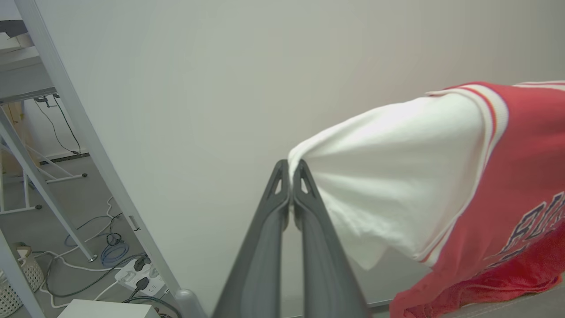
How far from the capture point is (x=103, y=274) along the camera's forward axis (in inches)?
32.04

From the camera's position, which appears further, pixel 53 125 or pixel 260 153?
pixel 53 125

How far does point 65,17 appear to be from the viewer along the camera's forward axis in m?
0.241

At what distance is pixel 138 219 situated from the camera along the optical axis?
1.193ft

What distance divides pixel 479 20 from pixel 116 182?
0.565 metres

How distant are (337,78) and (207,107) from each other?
177 millimetres

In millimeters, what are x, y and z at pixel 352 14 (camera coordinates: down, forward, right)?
(-166, 254, 85)

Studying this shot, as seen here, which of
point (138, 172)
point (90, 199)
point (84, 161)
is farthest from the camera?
point (84, 161)

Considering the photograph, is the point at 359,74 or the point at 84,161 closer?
the point at 359,74

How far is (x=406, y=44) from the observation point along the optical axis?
27.0 centimetres

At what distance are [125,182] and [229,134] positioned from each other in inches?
7.48

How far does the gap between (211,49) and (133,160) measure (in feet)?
0.664

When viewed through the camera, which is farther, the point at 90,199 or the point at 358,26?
the point at 90,199

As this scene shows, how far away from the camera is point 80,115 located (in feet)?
0.945

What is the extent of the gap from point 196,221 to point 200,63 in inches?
10.07

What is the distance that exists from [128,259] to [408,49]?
1160 millimetres

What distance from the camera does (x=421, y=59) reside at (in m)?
0.278

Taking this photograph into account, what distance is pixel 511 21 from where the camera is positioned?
0.863ft

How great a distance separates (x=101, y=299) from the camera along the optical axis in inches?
28.14

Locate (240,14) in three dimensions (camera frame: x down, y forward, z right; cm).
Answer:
(-16.2, 24.9, -4.8)

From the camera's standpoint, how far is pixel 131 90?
0.909 ft

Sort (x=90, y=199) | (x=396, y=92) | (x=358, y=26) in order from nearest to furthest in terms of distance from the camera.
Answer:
(x=358, y=26) < (x=396, y=92) < (x=90, y=199)

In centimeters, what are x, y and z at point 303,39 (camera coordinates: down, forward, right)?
(-13.9, 26.3, 2.7)
